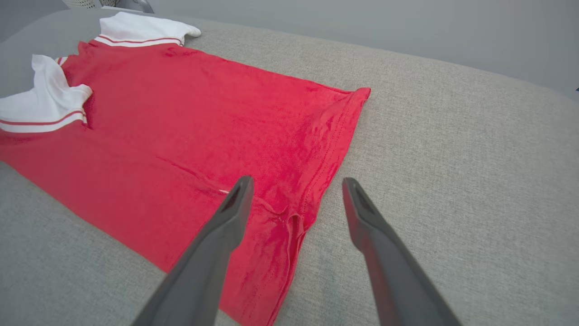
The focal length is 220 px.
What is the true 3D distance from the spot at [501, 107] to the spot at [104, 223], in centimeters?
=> 45.0
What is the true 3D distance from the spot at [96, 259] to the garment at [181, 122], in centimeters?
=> 15.4
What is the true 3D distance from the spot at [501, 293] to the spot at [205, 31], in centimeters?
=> 47.8
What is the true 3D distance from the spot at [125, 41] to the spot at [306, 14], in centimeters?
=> 37.5
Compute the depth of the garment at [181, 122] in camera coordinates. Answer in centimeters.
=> 25.2
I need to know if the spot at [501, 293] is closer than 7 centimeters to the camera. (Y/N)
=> N
